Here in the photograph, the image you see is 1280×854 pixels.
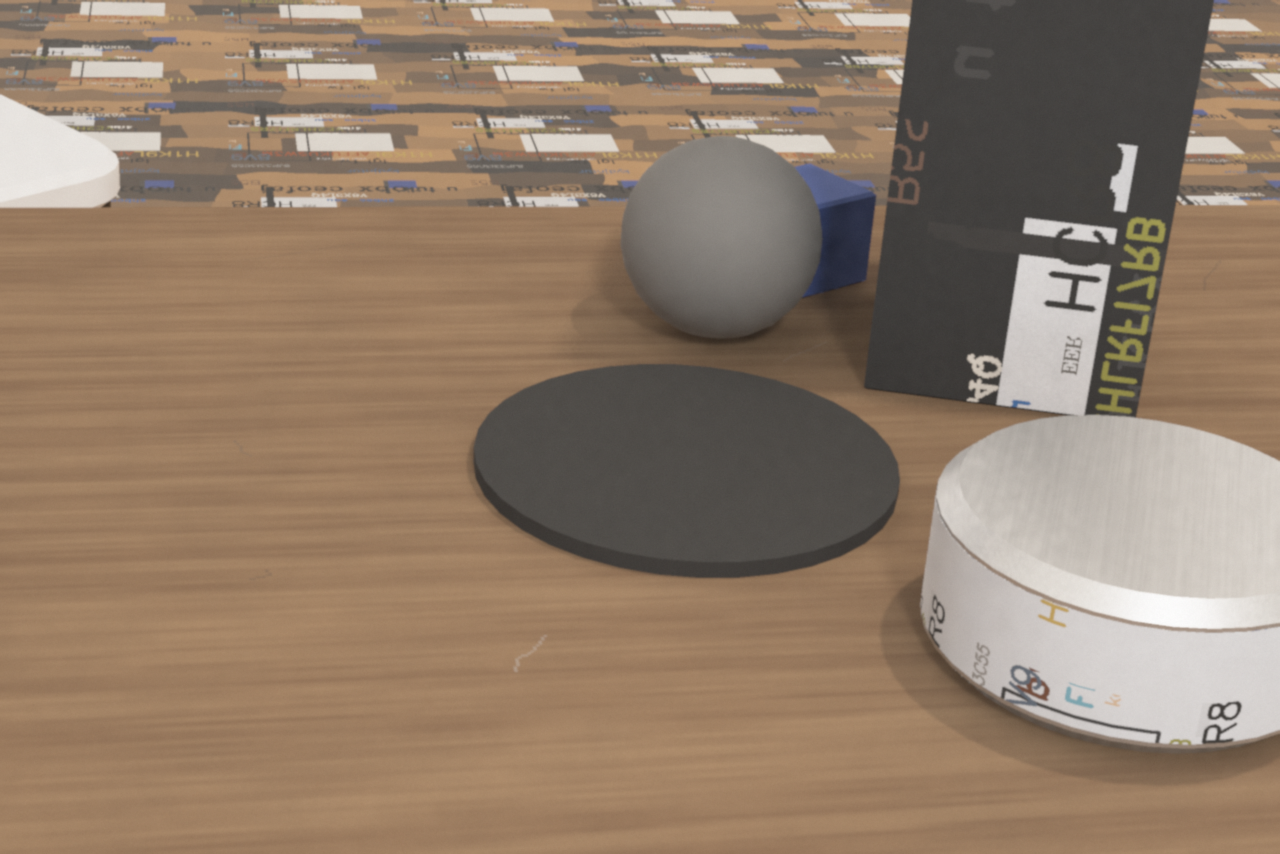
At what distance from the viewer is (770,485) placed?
1.666 ft

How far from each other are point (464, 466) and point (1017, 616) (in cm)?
14.8

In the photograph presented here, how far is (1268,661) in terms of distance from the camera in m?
0.42

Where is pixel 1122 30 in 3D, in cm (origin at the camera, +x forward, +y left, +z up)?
(51.6, -11.3, 9.3)

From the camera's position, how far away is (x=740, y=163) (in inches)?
22.16

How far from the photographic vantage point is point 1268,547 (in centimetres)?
43.2

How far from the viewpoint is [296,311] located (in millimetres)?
587

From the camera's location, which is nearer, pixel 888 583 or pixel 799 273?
pixel 888 583

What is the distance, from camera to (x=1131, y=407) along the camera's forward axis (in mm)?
557

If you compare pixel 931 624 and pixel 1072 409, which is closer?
pixel 931 624

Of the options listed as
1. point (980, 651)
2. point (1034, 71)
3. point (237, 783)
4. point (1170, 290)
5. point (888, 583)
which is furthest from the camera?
point (1170, 290)

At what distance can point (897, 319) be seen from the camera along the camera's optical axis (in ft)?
1.83

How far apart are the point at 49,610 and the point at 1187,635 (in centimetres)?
22.4

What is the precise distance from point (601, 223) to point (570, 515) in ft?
0.62

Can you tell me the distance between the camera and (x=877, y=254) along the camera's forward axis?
2.138 ft

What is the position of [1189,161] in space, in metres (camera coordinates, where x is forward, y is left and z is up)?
(2.940, -0.731, 0.353)
